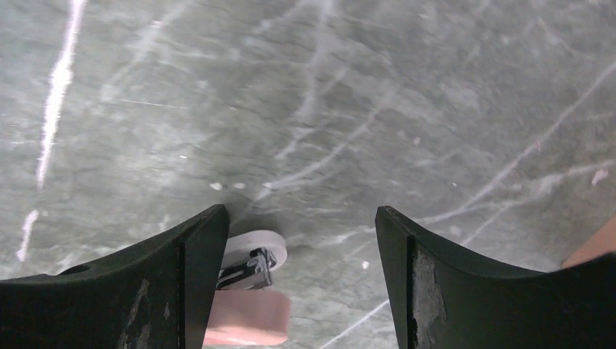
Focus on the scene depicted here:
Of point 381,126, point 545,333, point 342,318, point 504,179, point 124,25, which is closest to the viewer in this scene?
point 545,333

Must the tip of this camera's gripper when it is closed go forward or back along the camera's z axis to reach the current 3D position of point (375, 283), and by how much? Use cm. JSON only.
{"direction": "forward", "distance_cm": 3.7}

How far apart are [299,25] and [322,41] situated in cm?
1.1

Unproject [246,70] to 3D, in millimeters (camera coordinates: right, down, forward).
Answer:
(-27, -42, 128)

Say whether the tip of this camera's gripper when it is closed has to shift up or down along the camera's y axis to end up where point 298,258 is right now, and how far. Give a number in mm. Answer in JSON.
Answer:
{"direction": "down", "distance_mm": 28}

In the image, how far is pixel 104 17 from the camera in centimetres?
11.4

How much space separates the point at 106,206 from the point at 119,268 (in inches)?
3.41

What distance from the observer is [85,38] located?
0.116 metres

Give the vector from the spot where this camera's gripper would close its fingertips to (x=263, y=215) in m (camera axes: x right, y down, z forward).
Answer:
(-0.019, 0.002, 0.008)

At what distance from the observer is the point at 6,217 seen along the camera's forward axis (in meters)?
0.139

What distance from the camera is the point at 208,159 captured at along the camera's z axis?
0.464 feet

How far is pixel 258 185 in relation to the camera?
0.150 meters

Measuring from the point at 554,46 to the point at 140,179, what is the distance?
197 millimetres

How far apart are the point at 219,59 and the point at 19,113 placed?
82 millimetres

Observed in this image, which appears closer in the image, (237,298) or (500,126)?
(237,298)

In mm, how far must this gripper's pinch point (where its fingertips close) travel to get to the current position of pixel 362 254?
50

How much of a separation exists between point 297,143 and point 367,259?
3.15 inches

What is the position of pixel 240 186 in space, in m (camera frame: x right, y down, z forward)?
(-0.035, 0.006, 0.149)

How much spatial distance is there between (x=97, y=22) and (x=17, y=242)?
10.9 centimetres

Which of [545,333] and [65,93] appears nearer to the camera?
[545,333]

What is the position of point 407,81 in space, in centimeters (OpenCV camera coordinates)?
(4.1, -4.0, 13.9)

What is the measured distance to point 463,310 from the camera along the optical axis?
6.3 centimetres

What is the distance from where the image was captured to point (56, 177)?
135mm

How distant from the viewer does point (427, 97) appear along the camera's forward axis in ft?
0.471

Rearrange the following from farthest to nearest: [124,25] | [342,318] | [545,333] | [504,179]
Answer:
[342,318] > [504,179] > [124,25] > [545,333]

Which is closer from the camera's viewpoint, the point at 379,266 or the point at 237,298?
the point at 237,298

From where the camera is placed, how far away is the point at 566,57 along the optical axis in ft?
0.475
